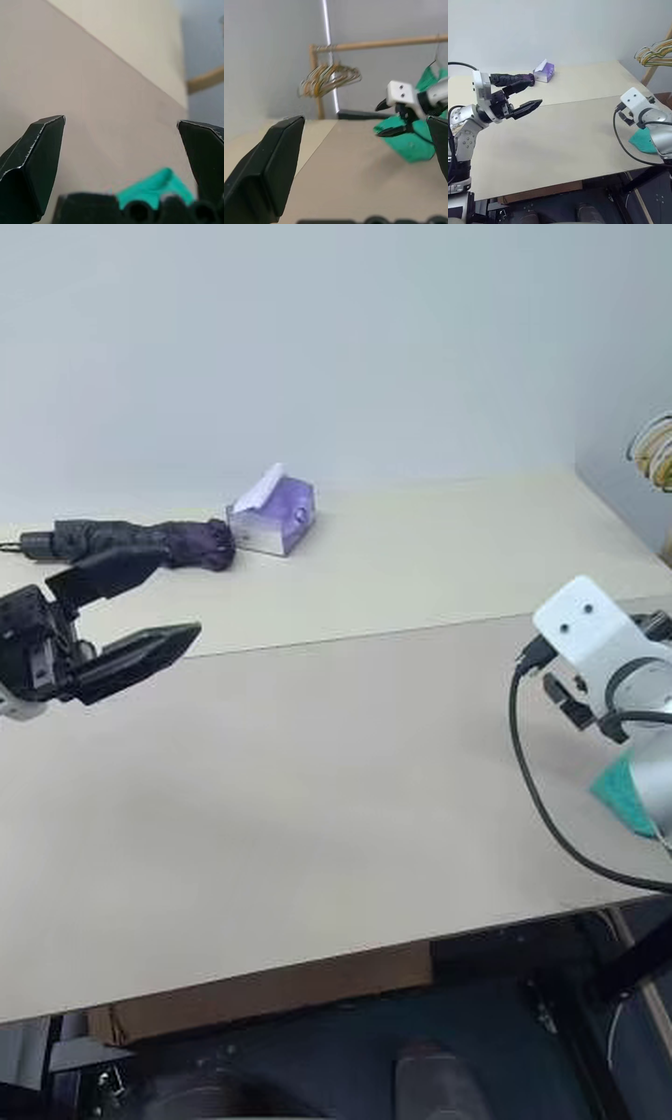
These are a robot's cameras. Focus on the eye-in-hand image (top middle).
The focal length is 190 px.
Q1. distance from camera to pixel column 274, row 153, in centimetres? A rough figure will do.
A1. That's 7 centimetres.

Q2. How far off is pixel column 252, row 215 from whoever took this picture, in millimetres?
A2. The depth is 64 millimetres.

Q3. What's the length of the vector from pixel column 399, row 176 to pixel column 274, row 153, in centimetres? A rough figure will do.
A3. 39 centimetres

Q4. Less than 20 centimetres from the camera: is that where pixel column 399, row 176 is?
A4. no

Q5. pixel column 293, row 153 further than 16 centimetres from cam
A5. no

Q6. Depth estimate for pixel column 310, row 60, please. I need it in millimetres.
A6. Its depth is about 788 millimetres.

